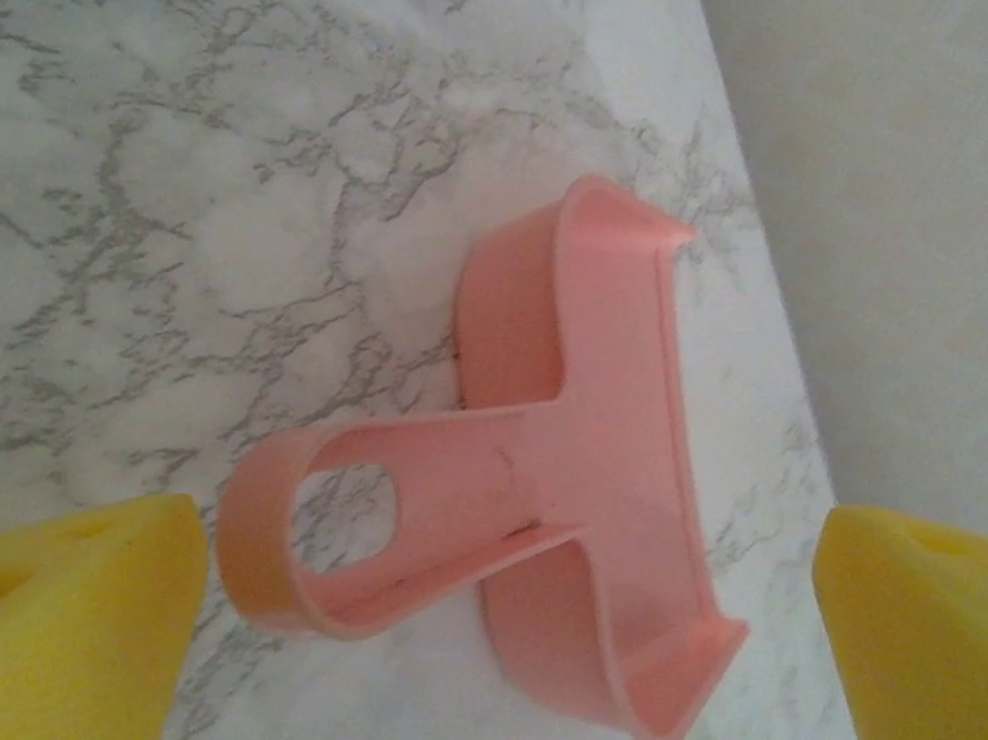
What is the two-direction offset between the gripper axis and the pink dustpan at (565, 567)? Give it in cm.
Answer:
1.1 cm right and 4.1 cm down
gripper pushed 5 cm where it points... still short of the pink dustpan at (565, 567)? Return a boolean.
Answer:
False
